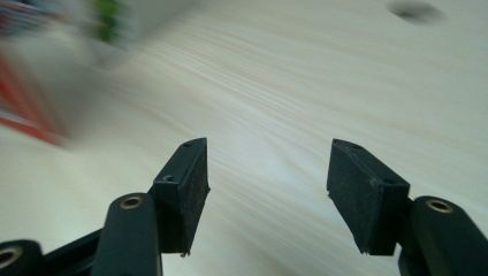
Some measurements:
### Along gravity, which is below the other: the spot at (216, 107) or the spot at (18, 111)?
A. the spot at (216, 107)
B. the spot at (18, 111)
A

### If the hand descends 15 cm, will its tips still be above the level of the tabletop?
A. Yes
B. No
B

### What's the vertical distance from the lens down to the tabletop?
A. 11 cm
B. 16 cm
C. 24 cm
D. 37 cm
B

